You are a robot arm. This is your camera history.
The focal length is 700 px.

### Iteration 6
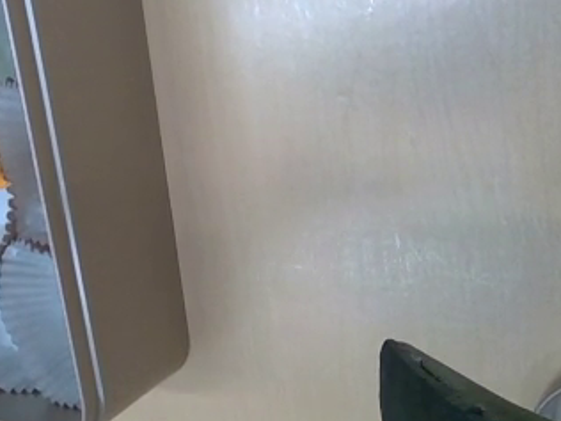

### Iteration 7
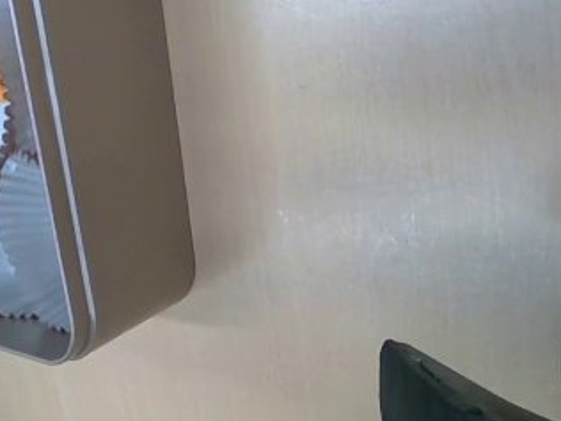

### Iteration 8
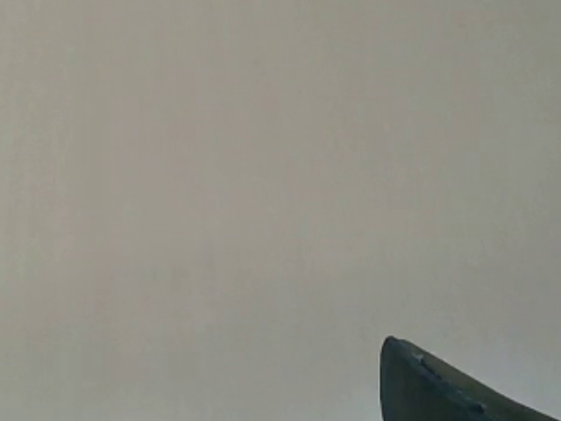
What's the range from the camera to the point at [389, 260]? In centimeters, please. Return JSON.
{"result_cm": 32.7}

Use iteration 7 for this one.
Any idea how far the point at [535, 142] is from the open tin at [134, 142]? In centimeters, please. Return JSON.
{"result_cm": 11.8}

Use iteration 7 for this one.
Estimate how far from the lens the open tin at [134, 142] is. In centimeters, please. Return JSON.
{"result_cm": 22.6}

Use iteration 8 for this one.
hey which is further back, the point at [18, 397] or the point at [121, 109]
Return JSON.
{"result": "point at [121, 109]"}

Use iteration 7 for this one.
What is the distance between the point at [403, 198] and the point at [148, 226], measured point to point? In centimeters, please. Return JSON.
{"result_cm": 8.5}

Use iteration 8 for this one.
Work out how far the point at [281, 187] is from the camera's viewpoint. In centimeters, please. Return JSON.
{"result_cm": 34.9}

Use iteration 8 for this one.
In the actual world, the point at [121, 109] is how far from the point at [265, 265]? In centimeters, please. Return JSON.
{"result_cm": 12.3}

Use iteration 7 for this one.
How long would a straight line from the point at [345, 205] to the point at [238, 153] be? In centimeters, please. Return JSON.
{"result_cm": 4.1}

